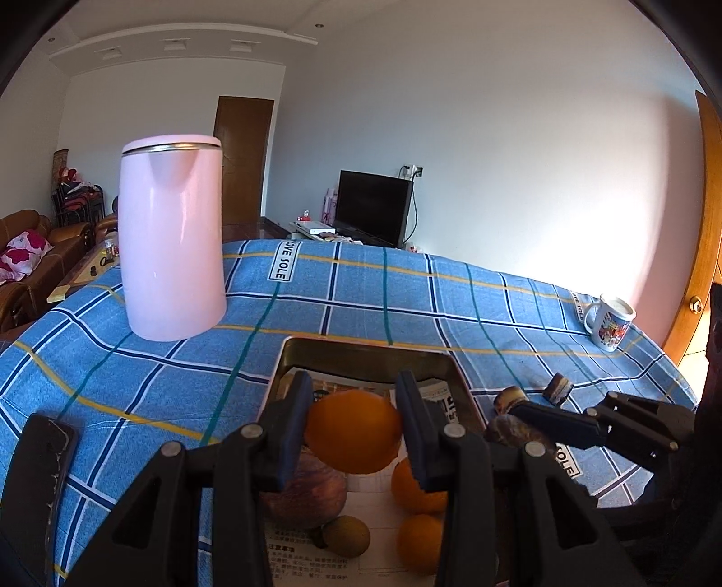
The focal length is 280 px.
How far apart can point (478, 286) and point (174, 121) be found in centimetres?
427.3

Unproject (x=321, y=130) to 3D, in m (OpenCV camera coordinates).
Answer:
(-0.344, -1.911, 2.496)

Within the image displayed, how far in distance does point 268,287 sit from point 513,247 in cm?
129.2

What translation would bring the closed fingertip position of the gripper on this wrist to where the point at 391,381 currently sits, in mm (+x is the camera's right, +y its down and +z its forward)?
(36, 33, 122)

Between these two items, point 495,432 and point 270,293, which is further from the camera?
point 270,293

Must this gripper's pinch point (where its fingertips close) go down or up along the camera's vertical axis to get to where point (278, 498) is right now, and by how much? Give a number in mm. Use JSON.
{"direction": "down", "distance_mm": 59}

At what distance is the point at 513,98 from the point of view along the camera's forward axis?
95.3 centimetres

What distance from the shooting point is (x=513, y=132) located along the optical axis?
1036 mm

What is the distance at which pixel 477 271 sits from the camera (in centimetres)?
46.2

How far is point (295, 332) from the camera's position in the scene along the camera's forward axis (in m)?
0.313

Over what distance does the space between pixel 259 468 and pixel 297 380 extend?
0.152 feet

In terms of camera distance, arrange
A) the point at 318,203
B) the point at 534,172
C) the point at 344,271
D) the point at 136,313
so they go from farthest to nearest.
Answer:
the point at 318,203 → the point at 534,172 → the point at 344,271 → the point at 136,313

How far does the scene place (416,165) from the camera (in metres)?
1.627

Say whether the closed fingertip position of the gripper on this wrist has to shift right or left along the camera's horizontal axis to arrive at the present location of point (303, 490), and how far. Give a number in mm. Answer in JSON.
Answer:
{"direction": "left", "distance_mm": 24}

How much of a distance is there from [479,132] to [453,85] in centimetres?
41.0

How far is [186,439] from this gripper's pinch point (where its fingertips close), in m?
0.136

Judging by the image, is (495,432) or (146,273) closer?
(495,432)

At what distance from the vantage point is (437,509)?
0.125 m

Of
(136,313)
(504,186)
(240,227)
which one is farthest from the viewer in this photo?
(240,227)

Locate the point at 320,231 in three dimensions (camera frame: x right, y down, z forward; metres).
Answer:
(-0.259, -0.603, 2.093)

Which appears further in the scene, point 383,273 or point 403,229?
point 403,229

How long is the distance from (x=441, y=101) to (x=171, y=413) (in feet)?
6.368

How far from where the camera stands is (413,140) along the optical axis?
159.7 centimetres

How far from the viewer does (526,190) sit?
1.085 metres

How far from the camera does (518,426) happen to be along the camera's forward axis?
102 mm

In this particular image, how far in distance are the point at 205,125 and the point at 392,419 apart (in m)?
4.397

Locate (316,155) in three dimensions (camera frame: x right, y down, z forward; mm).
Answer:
(-396, -1660, 2634)
